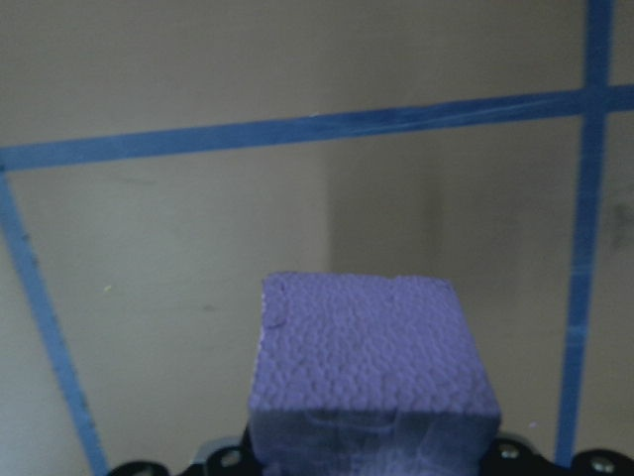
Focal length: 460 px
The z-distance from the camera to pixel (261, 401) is 4.0 inches.
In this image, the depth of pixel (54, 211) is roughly 7.9 inches.
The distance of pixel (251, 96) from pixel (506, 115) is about 4.1 inches.
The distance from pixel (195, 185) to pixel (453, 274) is 4.8 inches.
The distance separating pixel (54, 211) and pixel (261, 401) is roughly 5.9 inches.
